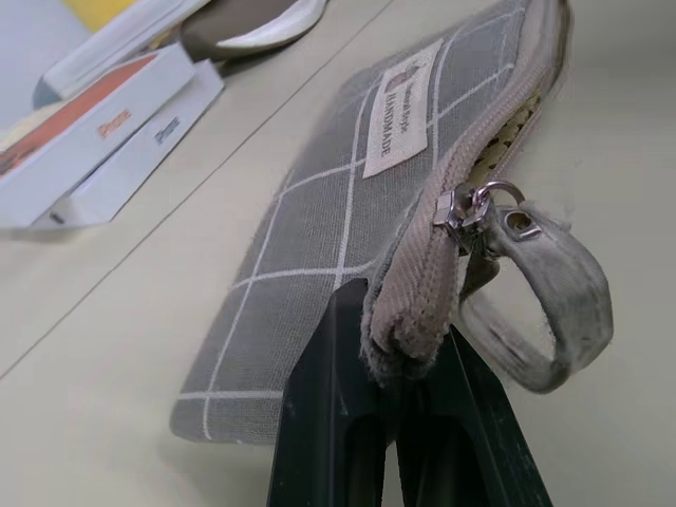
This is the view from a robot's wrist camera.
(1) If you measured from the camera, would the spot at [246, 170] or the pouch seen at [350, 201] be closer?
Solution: The pouch seen at [350, 201] is in front.
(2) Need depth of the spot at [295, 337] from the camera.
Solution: About 11.6 cm from the camera.
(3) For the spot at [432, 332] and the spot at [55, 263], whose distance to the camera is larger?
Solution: The spot at [55, 263].
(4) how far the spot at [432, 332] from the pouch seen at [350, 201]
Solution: Just about 8.0 cm.
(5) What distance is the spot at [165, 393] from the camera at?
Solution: 14.5 cm or so.
